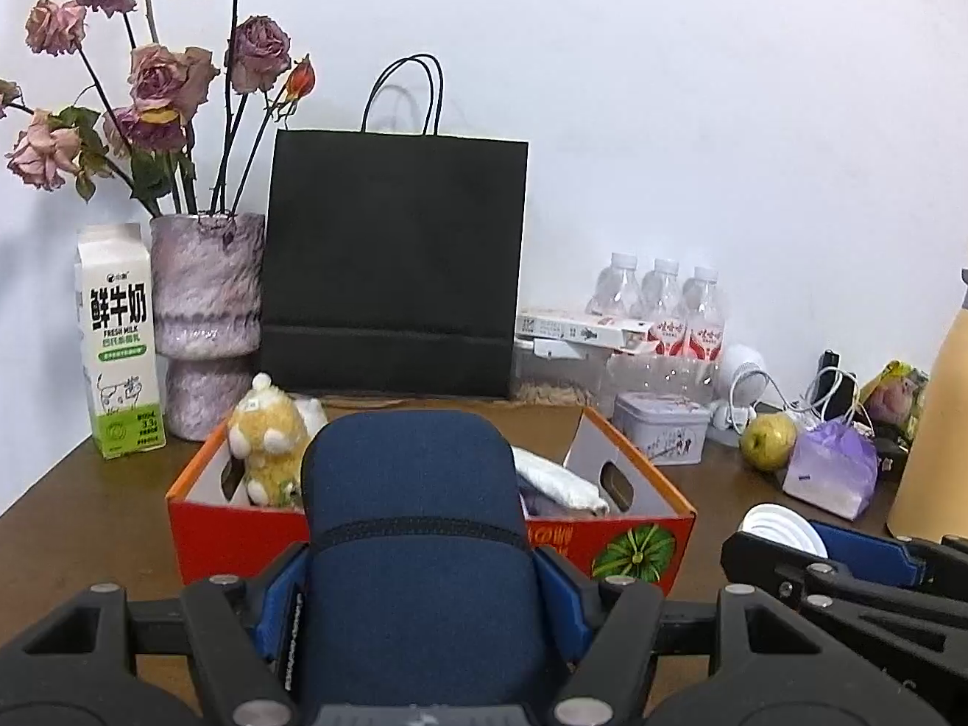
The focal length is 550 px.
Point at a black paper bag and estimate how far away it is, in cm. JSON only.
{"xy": [394, 268], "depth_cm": 51.7}
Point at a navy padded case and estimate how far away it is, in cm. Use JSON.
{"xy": [417, 518], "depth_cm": 13.6}
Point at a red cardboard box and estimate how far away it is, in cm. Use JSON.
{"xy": [575, 529], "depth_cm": 30.8}
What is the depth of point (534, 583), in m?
0.128
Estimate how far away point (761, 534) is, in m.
0.167
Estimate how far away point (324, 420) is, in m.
0.482
